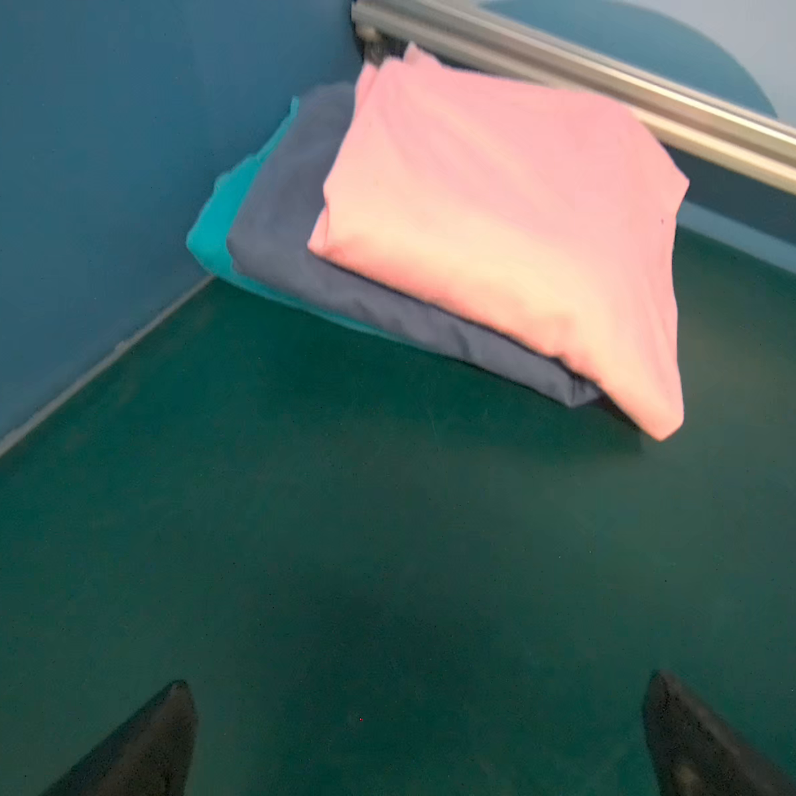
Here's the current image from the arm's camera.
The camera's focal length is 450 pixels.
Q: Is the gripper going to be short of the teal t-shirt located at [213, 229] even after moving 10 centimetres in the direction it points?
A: Yes.
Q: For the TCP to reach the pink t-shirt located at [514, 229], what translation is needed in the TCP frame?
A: Right 5.0 centimetres, up 6.2 centimetres and forward 17.6 centimetres.
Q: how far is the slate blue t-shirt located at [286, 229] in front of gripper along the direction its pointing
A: ~16.1 centimetres.
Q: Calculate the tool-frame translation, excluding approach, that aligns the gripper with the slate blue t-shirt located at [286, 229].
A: Left 6.0 centimetres and up 6.4 centimetres.
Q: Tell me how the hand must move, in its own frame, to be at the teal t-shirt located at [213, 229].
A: Left 11.6 centimetres, up 5.8 centimetres and forward 21.1 centimetres.
